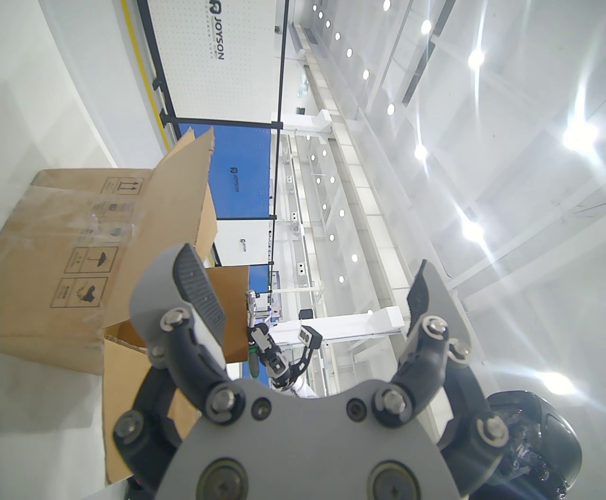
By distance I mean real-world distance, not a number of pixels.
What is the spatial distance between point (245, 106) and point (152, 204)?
2338 millimetres

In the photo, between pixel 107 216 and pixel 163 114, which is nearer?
pixel 107 216

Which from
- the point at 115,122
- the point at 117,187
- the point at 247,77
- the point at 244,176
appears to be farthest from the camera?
the point at 244,176

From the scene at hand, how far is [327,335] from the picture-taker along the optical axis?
6649 millimetres

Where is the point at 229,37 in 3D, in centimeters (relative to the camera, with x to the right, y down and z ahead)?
(-63.2, -168.6, 169.6)

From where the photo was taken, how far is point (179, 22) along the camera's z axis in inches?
61.77

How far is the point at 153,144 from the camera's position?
1.94 metres

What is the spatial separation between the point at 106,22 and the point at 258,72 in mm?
1087

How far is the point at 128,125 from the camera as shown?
155.8cm

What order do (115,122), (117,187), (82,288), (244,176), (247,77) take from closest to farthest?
1. (82,288)
2. (117,187)
3. (115,122)
4. (247,77)
5. (244,176)

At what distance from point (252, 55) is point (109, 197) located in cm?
220.2

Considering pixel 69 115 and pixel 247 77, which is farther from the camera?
pixel 247 77

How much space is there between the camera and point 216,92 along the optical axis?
6.597ft

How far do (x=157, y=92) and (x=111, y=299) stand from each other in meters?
2.58

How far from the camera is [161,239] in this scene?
0.23m

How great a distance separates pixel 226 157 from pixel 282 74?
1046 millimetres

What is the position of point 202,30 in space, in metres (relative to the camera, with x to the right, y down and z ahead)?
(-0.830, -1.701, 1.633)

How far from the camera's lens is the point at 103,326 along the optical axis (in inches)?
8.10

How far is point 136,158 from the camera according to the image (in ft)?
5.54

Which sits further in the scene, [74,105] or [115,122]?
[115,122]

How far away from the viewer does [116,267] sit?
0.24 meters

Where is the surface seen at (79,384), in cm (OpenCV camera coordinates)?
(-39.2, 22.9, 35.4)

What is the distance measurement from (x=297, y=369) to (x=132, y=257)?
423 millimetres
